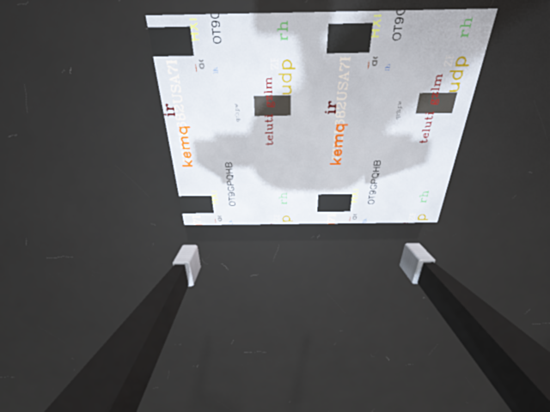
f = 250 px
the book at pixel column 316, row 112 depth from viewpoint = 19 cm
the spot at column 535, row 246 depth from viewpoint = 26 cm
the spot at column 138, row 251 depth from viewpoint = 26 cm
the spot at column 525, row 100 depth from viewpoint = 20 cm
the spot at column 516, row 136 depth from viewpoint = 21 cm
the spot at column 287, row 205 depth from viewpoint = 22 cm
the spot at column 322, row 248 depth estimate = 26 cm
